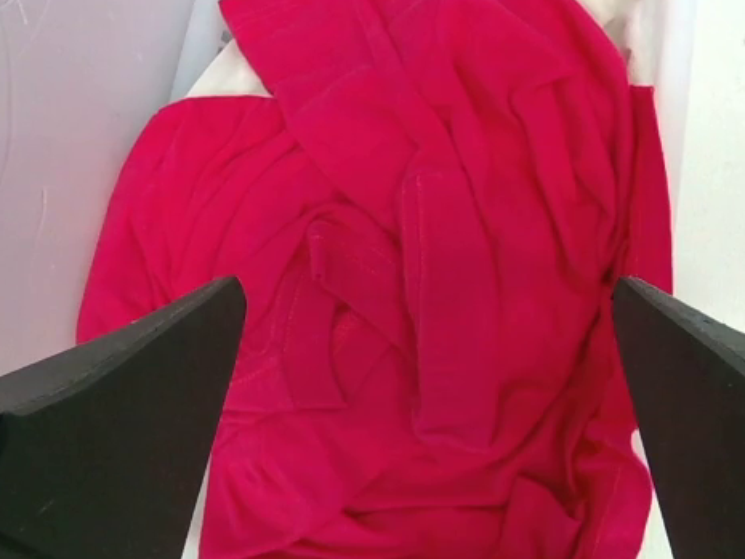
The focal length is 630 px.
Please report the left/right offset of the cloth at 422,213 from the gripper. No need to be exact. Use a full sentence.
The left/right gap between the gripper fingers and the cloth at 422,213 measures 2 mm to the left.
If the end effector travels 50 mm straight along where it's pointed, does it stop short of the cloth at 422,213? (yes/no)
yes
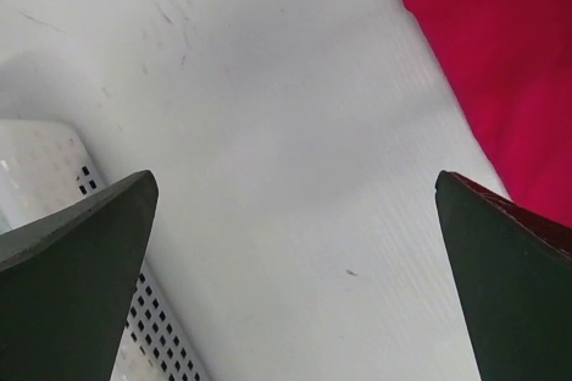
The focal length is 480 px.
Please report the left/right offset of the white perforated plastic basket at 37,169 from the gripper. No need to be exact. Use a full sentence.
The left/right gap between the gripper fingers and the white perforated plastic basket at 37,169 measures 152 mm to the left.
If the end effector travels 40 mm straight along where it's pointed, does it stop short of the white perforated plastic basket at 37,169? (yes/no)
yes
